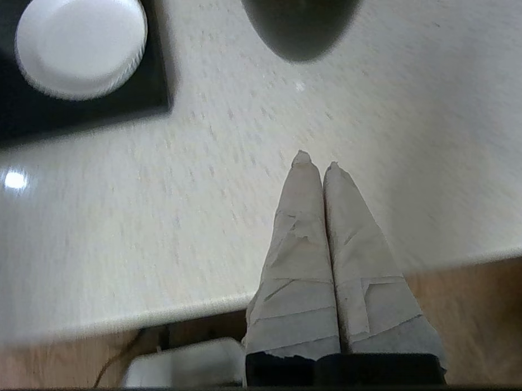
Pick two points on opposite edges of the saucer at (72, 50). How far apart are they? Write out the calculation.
Real size ≈ 10.2 cm
Endpoints: (14, 50), (144, 50)
Size in the image = 144 - 14 = 130 px
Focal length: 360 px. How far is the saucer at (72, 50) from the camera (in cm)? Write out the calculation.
Distance from the camera = focal length · real size / size in the image = 360 · 10.2 / 130 = 28.2 cm
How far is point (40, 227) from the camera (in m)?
0.272
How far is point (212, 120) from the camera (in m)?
0.283
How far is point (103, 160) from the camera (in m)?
0.279
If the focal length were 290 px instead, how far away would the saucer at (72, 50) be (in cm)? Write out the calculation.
Distance from the camera = focal length · real size / size in the image = 290 · 10.2 / 130 = 22.8 cm
